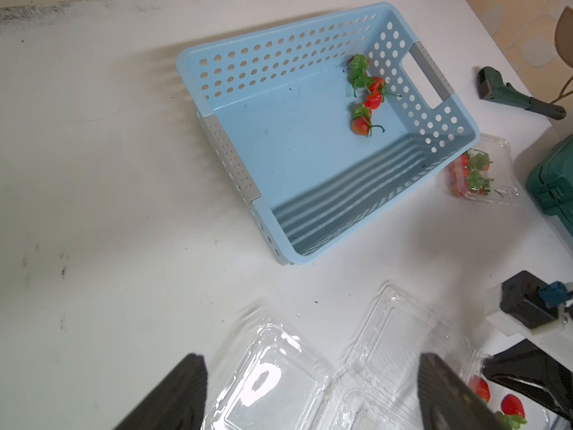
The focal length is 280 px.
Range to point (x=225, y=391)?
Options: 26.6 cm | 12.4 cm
26.6 cm
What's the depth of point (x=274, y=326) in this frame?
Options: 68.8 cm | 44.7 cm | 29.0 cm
29.0 cm
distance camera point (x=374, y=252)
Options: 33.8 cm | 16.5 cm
33.8 cm
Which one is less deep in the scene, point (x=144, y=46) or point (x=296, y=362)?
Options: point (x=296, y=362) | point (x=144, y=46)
point (x=296, y=362)
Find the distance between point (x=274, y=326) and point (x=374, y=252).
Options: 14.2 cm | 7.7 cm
14.2 cm
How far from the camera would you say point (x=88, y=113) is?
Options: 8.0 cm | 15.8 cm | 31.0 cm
31.0 cm
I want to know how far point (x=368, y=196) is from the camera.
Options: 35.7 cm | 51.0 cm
35.7 cm
